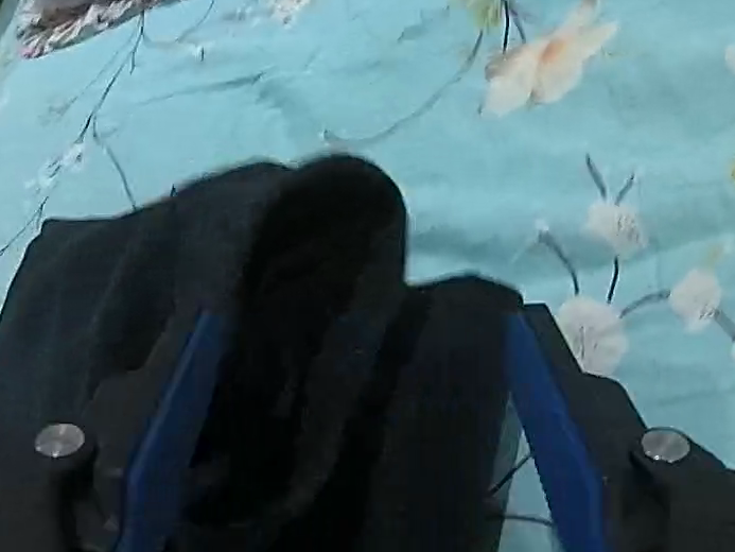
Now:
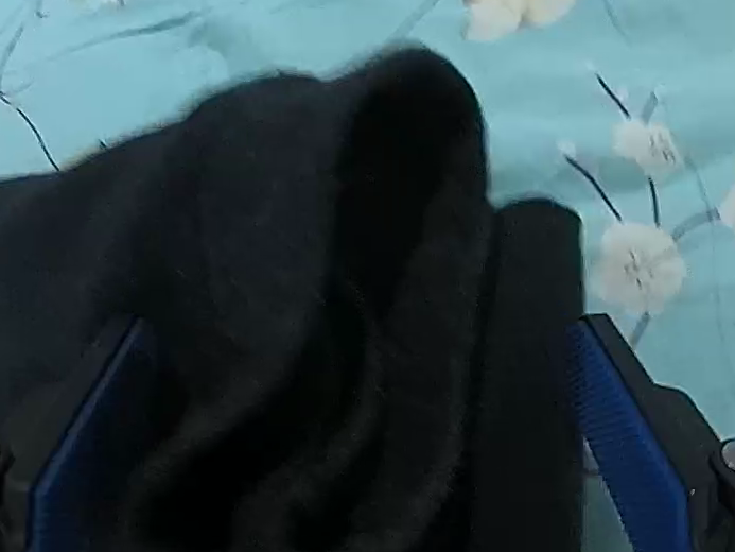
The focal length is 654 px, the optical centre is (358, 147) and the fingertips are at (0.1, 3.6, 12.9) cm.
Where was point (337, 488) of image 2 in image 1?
[229, 486]
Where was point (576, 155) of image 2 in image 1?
[549, 232]
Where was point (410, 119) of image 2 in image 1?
[341, 210]
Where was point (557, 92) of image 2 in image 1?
[547, 170]
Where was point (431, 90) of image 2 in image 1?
[350, 188]
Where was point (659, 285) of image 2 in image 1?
[599, 358]
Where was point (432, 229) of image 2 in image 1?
[355, 300]
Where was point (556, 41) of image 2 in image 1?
[557, 119]
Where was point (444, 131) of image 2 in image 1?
[374, 219]
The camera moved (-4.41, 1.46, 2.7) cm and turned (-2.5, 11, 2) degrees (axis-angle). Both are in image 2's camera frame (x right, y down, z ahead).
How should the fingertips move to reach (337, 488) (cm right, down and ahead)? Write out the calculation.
Match in image 1: (229, 486)
Lens distortion: large, but it mostly cancels out here
Without the rotation = (229, 486) rotated by (2.5, -11, -2) degrees = (108, 475)
Disparity in x = 108 − 337 = -229 px
Pixels from centre = 108 − 358 = -250 px
Depth = (focal length × move right − pixels from centre × move ahead) ÷ disparity = (654 × (-4.41) − (-250) × 2.7) ÷ (-229) = (-2884.14 − (-675)) ÷ (-229) = -2209.14 ÷ (-229) = 9.6 cm
Right of the camera ≈ -0.4 cm
Down from the camera ≈ 5.6 cm
From the fingertips = (right, down, depth) − fingertips = (-0.4, 5.6, 9.6) − (0.1, 3.6, 12.9) = (-0.5, 2.0, -3.3) cm
Would the fingertips close on that exact spot? maybe
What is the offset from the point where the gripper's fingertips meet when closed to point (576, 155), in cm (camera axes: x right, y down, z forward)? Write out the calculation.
Match in image 1: (549, 232)
Lens distortion: small
Without the rotation = (549, 232) rotated by (2.5, -11, -2) degrees = (420, 196)
Disparity in x = 420 − 576 = -156 px
Pixels from centre = 420 − 358 = 62 px
Depth = (focal length × move right − pixels from centre × move ahead) ÷ disparity = (654 × (-4.41) − 62 × 2.7) ÷ (-156) = (-2884.14 − 167.4) ÷ (-156) = -3051.54 ÷ (-156) = 19.6 cm
Right of the camera ≈ 6.8 cm
Down from the camera ≈ 0.3 cm
From the fingertips = (right, down, depth) − fingertips = (6.8, 0.3, 19.6) − (0.1, 3.6, 12.9) = (6.7, -3.3, 6.7) cm
Would the fingertips close on that exact spot? no
